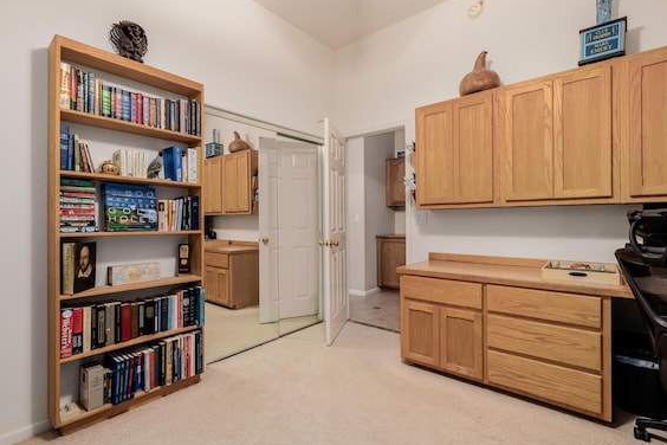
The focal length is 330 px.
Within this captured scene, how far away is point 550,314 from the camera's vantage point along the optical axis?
2.02 meters

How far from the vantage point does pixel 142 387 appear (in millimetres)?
2031

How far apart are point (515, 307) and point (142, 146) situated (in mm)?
2711

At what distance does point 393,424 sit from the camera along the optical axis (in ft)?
6.10

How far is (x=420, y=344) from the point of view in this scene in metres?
2.55

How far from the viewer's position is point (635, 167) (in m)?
2.07

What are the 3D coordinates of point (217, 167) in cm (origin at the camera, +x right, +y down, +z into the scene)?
(-122, -57, 341)

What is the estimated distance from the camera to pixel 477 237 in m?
2.99

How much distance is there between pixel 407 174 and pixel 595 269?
1.72 m

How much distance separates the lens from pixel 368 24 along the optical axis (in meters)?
3.56

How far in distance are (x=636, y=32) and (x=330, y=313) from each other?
3.05m

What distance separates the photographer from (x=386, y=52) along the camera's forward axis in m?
3.62

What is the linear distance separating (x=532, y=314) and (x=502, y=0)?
8.40ft

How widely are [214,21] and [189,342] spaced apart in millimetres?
2558

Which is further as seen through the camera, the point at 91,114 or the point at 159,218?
the point at 159,218

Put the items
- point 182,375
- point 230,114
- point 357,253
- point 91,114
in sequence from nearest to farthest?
point 91,114
point 182,375
point 230,114
point 357,253

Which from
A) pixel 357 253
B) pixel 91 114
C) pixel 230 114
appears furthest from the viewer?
pixel 357 253

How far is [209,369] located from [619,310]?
119 inches

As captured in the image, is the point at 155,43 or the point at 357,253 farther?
the point at 357,253

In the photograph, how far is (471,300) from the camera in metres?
2.31

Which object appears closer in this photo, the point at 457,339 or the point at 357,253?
the point at 457,339

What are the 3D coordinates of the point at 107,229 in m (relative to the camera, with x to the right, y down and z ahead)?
(-1.39, 0.04, 1.97)

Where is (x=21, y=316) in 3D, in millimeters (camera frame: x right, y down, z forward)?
(-1716, 518, 1736)
